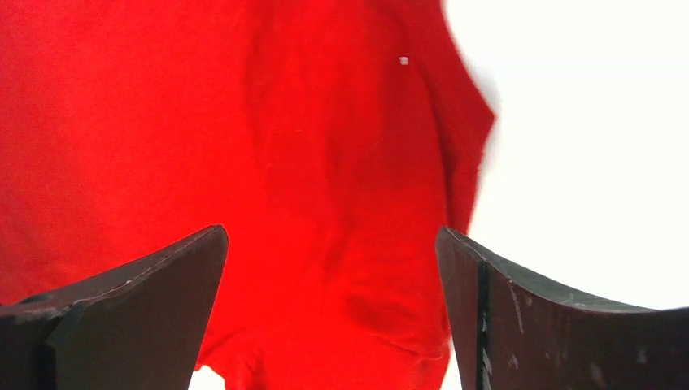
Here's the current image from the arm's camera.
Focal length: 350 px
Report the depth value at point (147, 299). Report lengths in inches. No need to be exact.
4in, roughly.
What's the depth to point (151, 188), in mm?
Maybe 271mm.
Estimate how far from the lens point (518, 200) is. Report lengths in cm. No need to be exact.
Around 18cm.
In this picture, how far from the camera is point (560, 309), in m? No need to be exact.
Point (560, 309) sits about 0.06m away.
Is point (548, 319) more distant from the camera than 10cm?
no
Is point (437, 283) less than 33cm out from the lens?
yes
